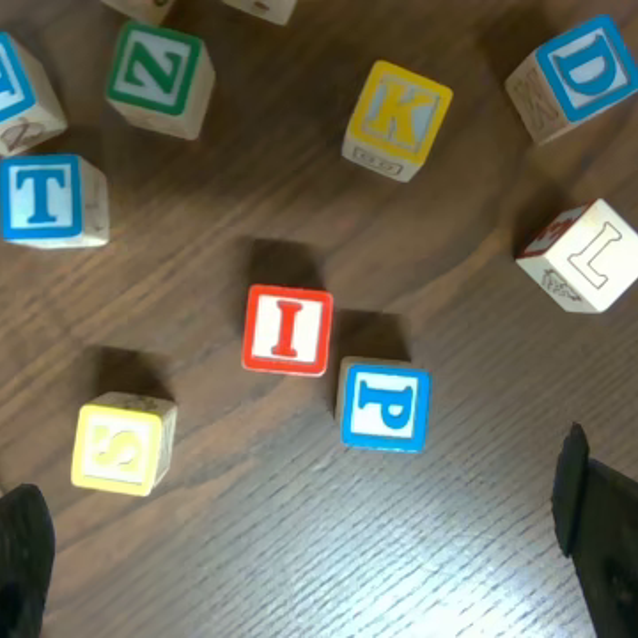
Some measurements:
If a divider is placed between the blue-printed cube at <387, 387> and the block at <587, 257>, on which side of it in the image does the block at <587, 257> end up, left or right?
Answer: right
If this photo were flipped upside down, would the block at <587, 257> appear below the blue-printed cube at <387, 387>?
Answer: yes
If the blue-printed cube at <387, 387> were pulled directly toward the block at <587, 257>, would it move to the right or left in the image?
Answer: right
